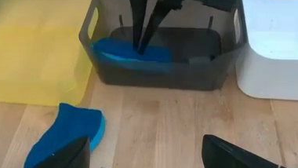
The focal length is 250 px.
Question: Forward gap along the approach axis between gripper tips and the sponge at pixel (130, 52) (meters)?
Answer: 0.243

